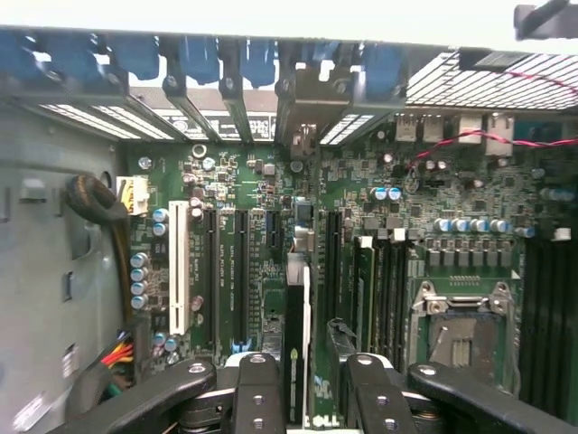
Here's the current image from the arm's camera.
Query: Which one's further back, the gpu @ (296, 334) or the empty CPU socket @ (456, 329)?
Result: The empty CPU socket.
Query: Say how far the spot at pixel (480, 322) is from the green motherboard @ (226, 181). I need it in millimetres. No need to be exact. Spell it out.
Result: Two hundred five millimetres.
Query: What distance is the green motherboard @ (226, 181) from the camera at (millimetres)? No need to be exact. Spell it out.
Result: Two hundred thirty-eight millimetres.
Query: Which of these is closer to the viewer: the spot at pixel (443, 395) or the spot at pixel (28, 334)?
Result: The spot at pixel (443, 395).
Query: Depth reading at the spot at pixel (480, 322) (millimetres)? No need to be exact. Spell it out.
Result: Two hundred fifty-two millimetres.
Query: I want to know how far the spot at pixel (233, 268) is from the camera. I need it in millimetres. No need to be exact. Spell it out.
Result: Two hundred forty-one millimetres.
